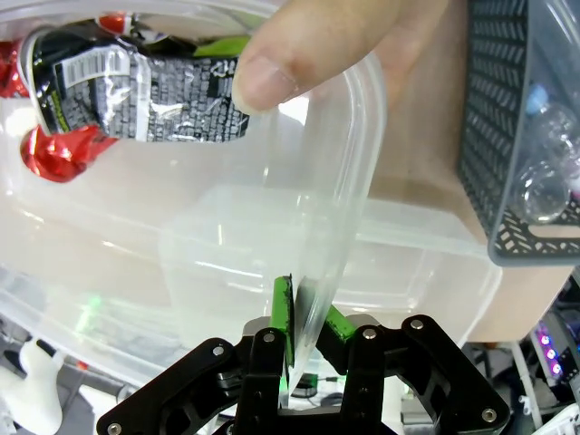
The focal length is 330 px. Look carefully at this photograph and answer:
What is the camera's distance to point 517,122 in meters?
0.170

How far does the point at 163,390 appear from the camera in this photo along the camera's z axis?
81 millimetres

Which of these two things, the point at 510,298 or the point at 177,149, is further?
the point at 510,298

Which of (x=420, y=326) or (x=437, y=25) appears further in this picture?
(x=437, y=25)

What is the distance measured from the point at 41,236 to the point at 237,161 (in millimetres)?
233

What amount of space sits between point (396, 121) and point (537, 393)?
2102 mm

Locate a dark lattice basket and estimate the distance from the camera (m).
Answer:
(499, 118), 0.200 m

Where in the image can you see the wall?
(350, 181)

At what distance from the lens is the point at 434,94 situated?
0.276 m

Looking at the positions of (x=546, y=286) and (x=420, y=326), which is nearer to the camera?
(x=420, y=326)

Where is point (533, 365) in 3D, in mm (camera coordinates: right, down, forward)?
(1591, 929, 1590)

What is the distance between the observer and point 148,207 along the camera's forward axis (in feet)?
0.959

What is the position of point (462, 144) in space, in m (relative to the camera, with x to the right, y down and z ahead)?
(0.171, -0.079, 0.290)

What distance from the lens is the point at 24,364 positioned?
0.542 meters

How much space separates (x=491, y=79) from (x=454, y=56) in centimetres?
6.4

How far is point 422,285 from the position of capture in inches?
15.97

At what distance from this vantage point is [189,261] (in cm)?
31.6

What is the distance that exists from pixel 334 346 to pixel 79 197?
11.90 inches

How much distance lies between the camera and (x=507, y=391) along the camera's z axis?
5.472ft
